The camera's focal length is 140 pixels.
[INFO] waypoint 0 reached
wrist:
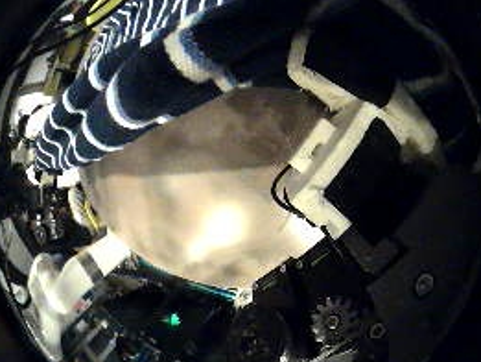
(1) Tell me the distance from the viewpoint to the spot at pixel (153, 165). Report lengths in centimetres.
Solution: 16.2cm
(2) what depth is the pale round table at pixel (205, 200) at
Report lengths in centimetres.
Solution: 15.8cm
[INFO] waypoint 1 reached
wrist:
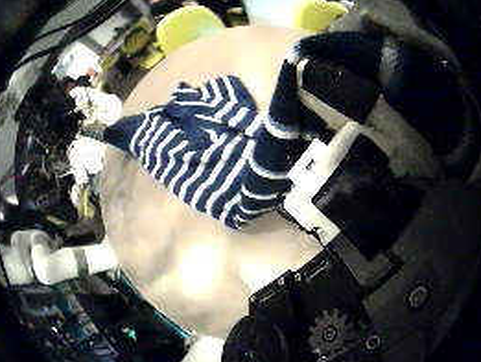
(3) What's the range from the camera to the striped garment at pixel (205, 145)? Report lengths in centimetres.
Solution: 23.6cm
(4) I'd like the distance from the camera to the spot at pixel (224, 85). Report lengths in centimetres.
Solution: 26.0cm
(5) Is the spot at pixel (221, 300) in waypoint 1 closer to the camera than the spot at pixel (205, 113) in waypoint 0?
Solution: nope
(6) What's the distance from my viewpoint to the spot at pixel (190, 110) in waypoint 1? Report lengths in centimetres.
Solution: 25.1cm
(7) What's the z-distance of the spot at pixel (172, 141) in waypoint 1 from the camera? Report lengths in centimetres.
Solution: 24.7cm
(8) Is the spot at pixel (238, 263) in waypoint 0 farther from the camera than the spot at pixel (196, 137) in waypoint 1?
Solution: nope
